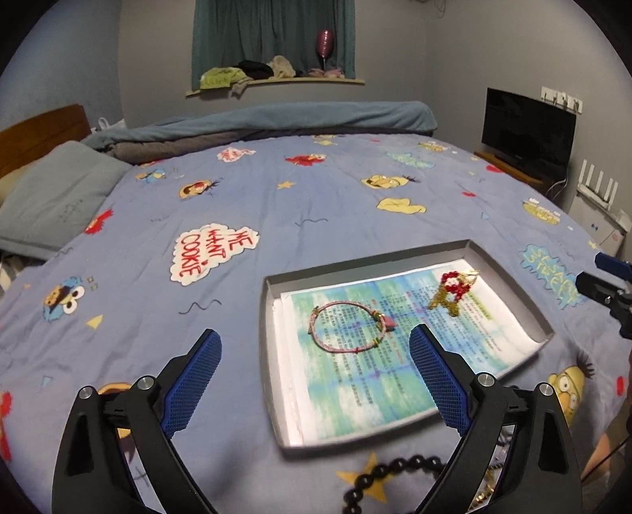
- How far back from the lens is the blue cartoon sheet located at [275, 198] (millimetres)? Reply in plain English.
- The depth of the blue cartoon sheet located at [275, 198] is 515 millimetres.
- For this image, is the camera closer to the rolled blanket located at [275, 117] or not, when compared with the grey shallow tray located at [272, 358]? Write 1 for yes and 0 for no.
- 0
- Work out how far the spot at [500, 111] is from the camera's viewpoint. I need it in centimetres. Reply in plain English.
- The camera is separated from the spot at [500, 111] by 107 centimetres.
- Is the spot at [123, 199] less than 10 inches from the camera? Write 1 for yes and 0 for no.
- 0
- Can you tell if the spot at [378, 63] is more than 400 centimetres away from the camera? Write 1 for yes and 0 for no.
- 0
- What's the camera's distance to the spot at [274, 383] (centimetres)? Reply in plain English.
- Along the camera's viewing axis, the spot at [274, 383] is 19 centimetres out.
